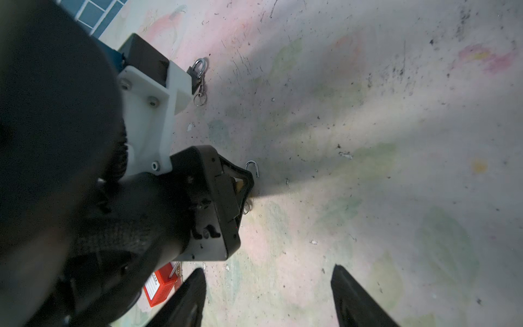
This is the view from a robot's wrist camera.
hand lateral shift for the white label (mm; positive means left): 149
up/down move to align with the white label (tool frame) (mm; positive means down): 155
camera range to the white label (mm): 251
